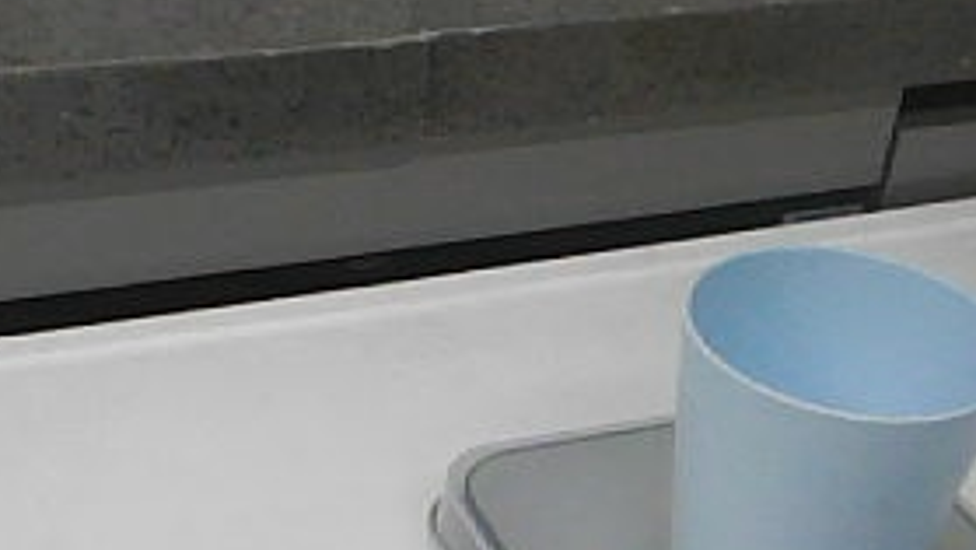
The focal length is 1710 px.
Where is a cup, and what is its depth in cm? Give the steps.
Pixel: (844, 380)
Opposite edges: (681, 392), (944, 514)
Size in the image = sqrt((944 - 681)**2 + (514 - 392)**2) = 290 px
Physical size ~ 6.6 cm
Depth = focal length * physical size / size in the image = 1710 * 6.6 / 290 = 38.9 cm
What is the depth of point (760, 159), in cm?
68.7
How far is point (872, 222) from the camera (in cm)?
70.9
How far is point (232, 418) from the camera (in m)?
0.559
